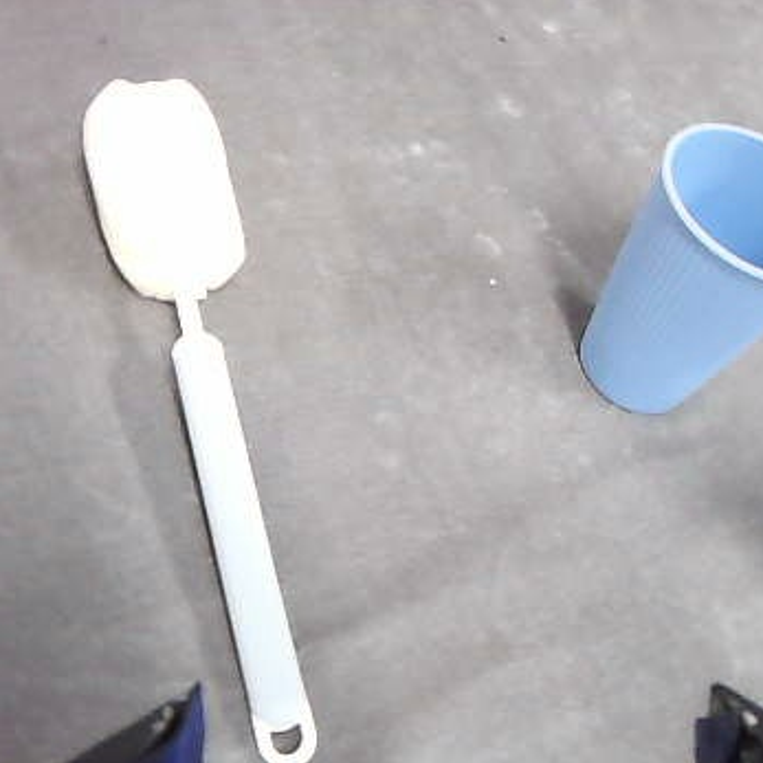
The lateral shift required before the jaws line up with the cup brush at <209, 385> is 90 mm to the left.
